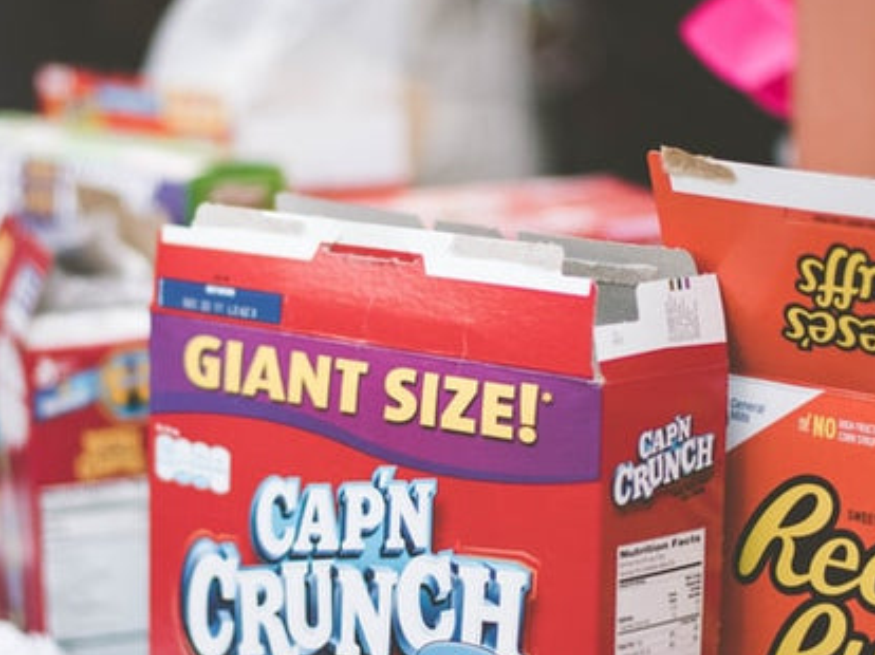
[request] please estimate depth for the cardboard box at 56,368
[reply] Its depth is about 5.9 feet.
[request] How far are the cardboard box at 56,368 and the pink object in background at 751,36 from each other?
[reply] 1.5 feet or so.
